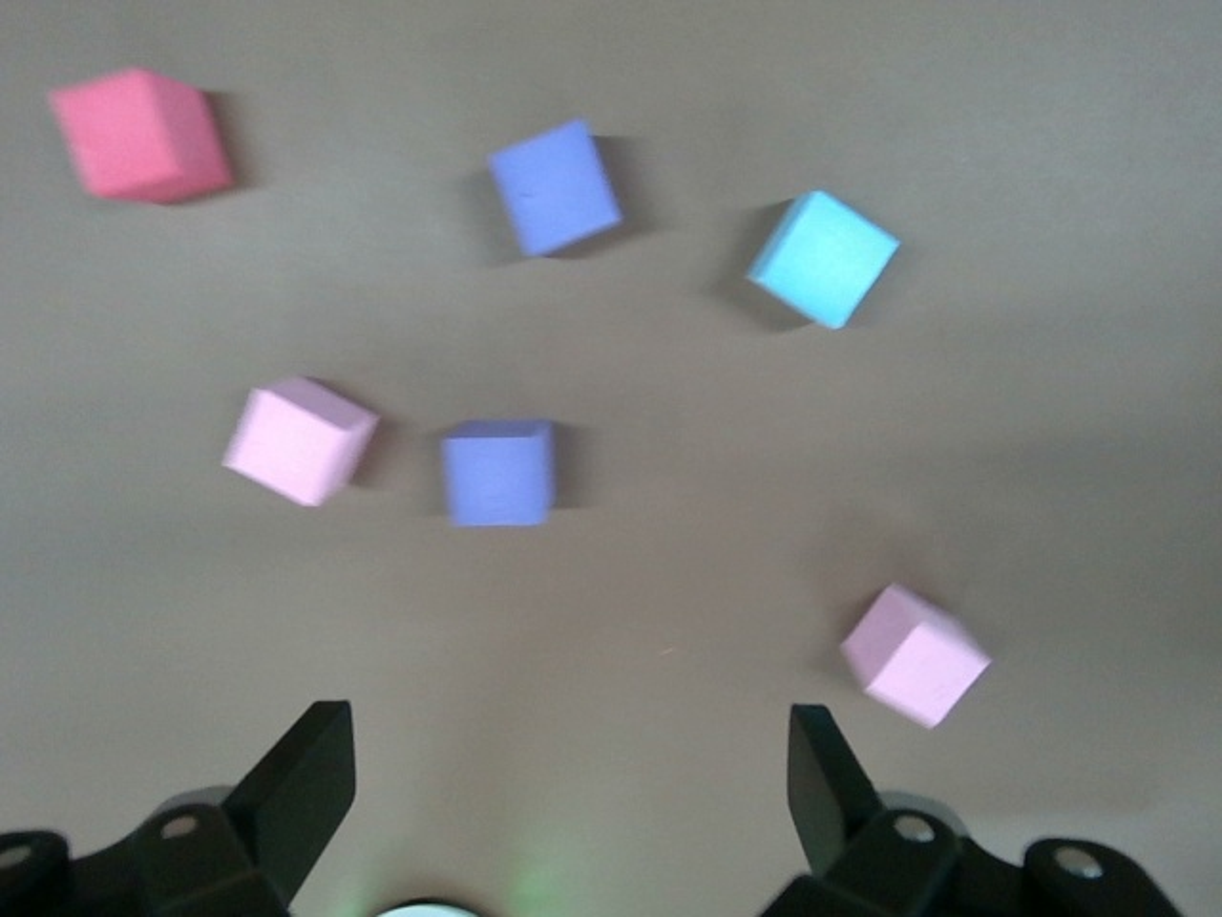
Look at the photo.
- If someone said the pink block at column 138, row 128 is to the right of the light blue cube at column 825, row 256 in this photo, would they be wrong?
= yes
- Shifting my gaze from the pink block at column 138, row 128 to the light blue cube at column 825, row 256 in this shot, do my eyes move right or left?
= right
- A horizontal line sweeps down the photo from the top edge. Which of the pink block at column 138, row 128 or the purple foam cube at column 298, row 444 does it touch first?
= the pink block
